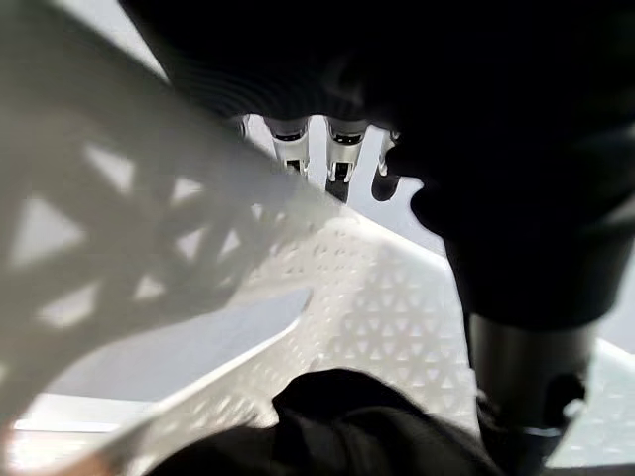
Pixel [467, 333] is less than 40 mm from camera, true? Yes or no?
No.
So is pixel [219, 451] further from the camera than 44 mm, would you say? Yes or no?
Yes.
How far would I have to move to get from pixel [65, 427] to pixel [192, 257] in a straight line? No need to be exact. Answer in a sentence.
The real-world distance between pixel [65, 427] and pixel [192, 257] is approximately 142 mm.
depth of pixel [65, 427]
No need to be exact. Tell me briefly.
Measured from the camera, pixel [65, 427] is 175 mm away.
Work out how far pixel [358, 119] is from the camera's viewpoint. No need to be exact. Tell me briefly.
The camera is separated from pixel [358, 119] by 73 mm.
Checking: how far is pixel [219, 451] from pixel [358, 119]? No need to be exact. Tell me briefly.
The distance separating pixel [219, 451] and pixel [358, 119] is roughly 89 mm.
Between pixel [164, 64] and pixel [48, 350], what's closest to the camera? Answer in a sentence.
In the depth comparison of pixel [164, 64] and pixel [48, 350], the closer one is pixel [164, 64].
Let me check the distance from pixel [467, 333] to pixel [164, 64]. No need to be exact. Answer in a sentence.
In the real scene, pixel [467, 333] and pixel [164, 64] are separated by 100 mm, point to point.
